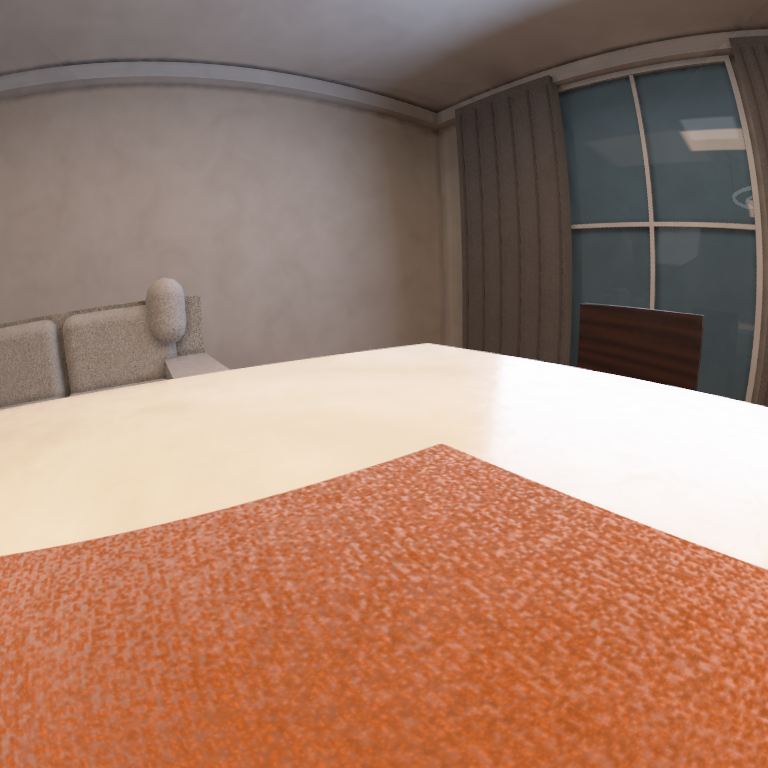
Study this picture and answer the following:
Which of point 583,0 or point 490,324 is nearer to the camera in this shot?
point 583,0

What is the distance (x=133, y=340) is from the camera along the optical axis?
4.642 feet

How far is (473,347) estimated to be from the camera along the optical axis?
3.221 metres

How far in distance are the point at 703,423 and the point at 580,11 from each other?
2532mm

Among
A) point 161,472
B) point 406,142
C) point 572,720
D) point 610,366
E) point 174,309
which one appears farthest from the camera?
point 406,142

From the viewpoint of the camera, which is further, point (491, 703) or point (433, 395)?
point (433, 395)

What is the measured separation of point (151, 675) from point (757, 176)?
2827 millimetres

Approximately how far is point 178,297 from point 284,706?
1673mm

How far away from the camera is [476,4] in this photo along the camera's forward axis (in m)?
1.438

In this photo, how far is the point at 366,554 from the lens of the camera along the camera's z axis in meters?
0.198

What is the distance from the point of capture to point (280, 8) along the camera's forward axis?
4.725ft

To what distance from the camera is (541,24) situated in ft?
5.029

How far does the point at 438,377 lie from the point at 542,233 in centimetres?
232.1

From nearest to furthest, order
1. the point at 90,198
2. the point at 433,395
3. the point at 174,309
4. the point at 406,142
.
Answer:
the point at 433,395, the point at 174,309, the point at 90,198, the point at 406,142

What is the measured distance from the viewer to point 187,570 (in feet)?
0.574

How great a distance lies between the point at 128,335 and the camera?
4.586 ft

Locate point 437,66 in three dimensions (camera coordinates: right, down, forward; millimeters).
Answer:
(403, -2389, 2221)

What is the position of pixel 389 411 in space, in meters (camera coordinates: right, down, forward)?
(0.007, 0.035, 0.494)

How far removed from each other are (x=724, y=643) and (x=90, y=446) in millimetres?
571

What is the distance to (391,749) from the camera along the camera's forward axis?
0.285 ft

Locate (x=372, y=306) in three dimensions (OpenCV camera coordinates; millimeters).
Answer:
(-96, -646, 3196)

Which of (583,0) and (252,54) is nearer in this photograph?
(583,0)

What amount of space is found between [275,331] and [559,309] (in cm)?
203.4
